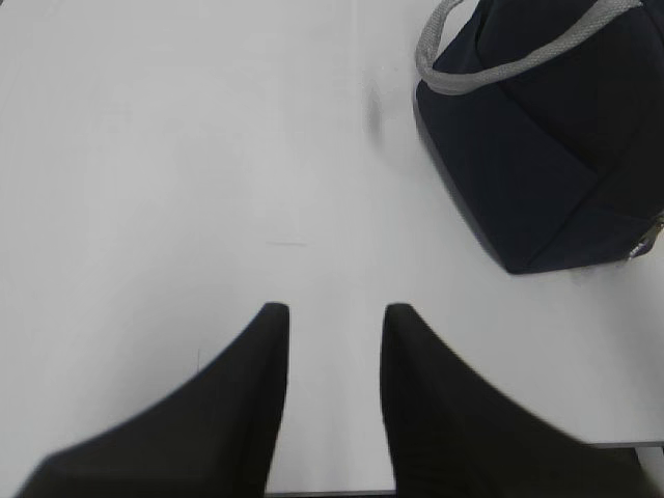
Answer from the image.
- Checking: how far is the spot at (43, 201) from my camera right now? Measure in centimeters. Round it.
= 41
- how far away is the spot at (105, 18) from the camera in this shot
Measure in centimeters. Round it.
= 55
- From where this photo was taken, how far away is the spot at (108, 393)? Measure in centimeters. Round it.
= 33
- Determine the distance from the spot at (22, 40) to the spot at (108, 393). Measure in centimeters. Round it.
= 39
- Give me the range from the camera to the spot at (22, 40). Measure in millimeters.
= 518
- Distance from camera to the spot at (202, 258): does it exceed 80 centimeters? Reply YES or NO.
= NO
